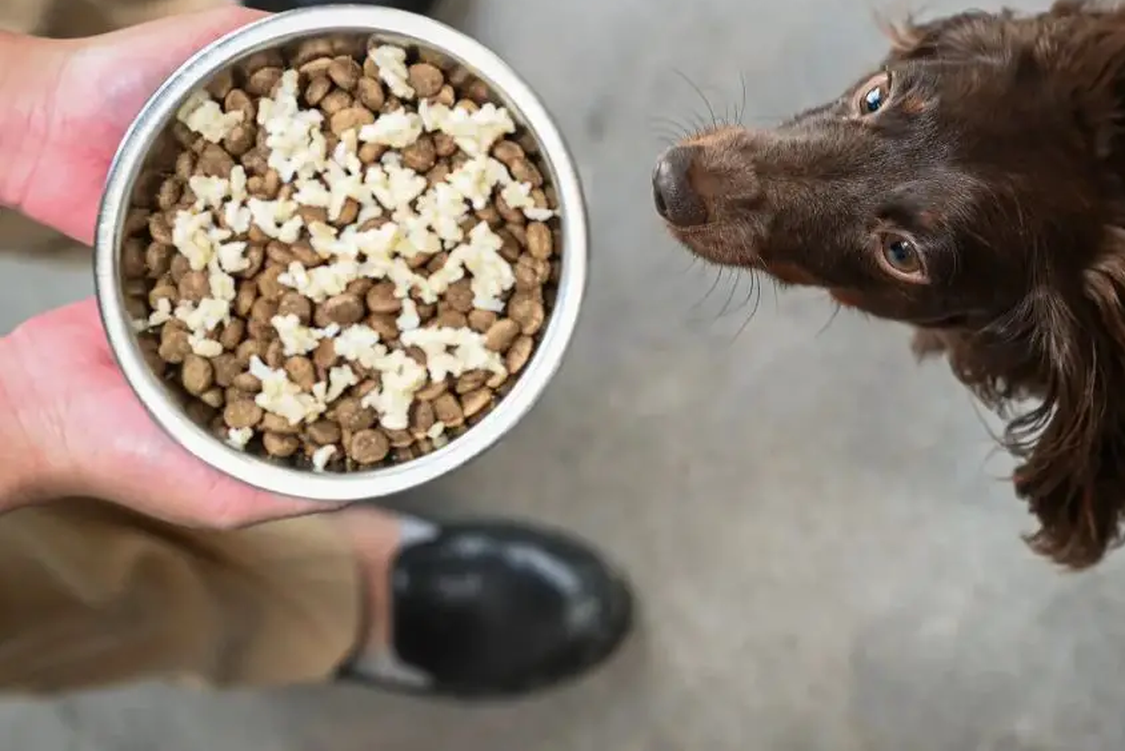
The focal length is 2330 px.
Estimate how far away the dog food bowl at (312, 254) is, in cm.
82.7
